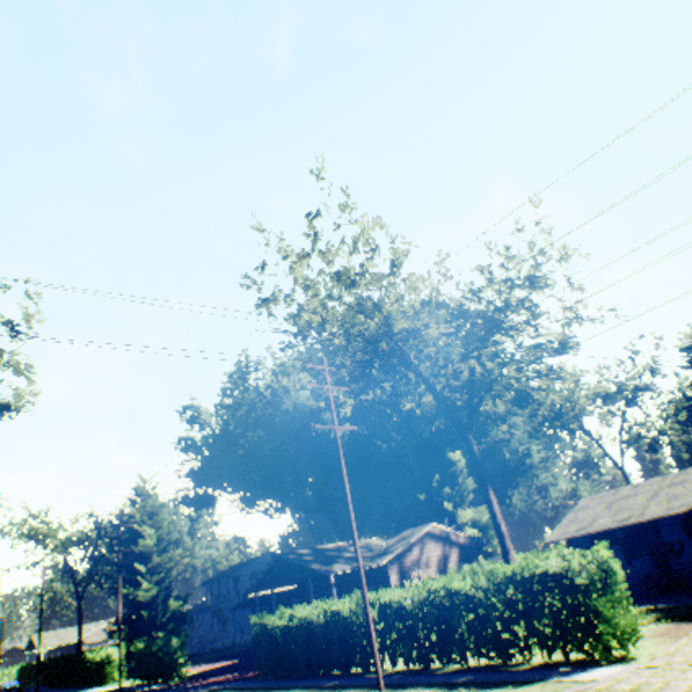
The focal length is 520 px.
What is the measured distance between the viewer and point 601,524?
91.2 feet

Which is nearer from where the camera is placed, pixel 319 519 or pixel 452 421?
pixel 452 421

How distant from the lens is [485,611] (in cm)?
1696

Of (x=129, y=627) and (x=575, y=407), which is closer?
(x=575, y=407)

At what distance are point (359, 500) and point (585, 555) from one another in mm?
55911

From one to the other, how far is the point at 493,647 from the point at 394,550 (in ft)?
70.2

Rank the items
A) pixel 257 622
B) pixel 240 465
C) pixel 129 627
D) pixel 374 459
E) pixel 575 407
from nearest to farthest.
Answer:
1. pixel 257 622
2. pixel 575 407
3. pixel 129 627
4. pixel 374 459
5. pixel 240 465

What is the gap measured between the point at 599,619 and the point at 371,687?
8202 mm

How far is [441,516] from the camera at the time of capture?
5947cm

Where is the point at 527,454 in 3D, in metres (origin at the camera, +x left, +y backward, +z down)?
(-23.43, -65.69, 14.20)

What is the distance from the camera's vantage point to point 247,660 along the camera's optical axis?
39.7m

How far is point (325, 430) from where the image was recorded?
5885cm

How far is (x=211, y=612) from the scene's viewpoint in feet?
240

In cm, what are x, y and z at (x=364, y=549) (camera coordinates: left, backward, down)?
(-153, -3979, 1572)

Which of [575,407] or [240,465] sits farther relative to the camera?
[240,465]

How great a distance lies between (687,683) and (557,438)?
66.3m

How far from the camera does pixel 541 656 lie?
55.6 ft

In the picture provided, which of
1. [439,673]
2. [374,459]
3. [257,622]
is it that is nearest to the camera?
[439,673]

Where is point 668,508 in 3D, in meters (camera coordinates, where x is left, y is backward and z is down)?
(-16.24, -25.42, 8.28)

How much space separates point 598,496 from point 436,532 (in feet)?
43.9

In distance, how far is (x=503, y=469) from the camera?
220 feet

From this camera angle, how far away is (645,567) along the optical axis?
86.6ft

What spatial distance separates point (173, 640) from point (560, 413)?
124ft
